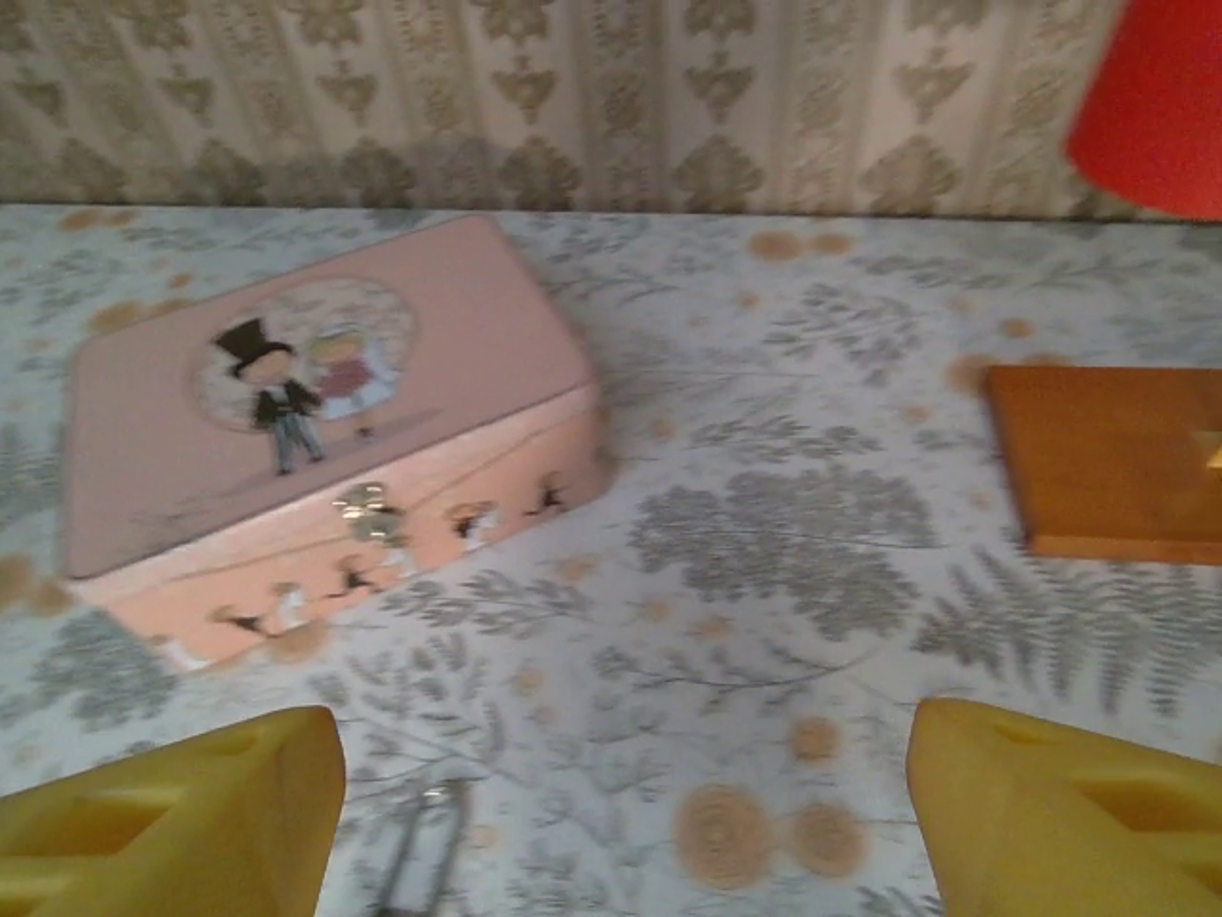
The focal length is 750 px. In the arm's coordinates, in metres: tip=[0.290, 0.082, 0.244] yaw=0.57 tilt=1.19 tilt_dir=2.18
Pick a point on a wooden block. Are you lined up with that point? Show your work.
Wooden block: pixel (1117, 459)
Going straight down, the gripper lands: below the image
Gap right in the image ≈ 0.238 m
Gap up in the image ≈ 0.216 m
Image right, in the arm's axes = (cos(yaw), sin(yaw)) = (cos(0.57), sin(0.57)) = (0.842, 0.540)
Image up, in the arm's axes = (-sin(yaw), cos(yaw)) = (-0.540, 0.842)
Move = gap right * image right + gap up * image up = 0.238 * (0.842, 0.540) + 0.216 * (-0.540, 0.842) = (0.084, 0.310) m
New position = tip + move = (0.290, 0.082) + (0.084, 0.310) = (0.374, 0.392) m
Distance to move = sqrt(0.084^2 + 0.310^2) = 0.321 m
Lined up (within 0.02 m)? 0.321 >= 0.02, so no
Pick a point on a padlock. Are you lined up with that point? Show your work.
Padlock: pixel (421, 845)
Going straight down, the gripper lands: below the image
Gap right in the image ≈ -0.104 m
Gap up in the image ≈ 0.053 m
Image right, in the arm's axes = (cos(yaw), sin(yaw)) = (cos(0.57), sin(0.57)) = (0.842, 0.540)
Image up, in the arm's axes = (-sin(yaw), cos(yaw)) = (-0.540, 0.842)
Move = gap right * image right + gap up * image up = -0.104 * (0.842, 0.540) + 0.053 * (-0.540, 0.842) = (-0.116, -0.012) m
New position = tip + move = (0.290, 0.082) + (-0.116, -0.012) = (0.174, 0.070) m
Distance to move = sqrt((-0.116)^2 + (-0.012)^2) = 0.117 m
Lined up (within 0.02 m)? 0.117 >= 0.02, so no
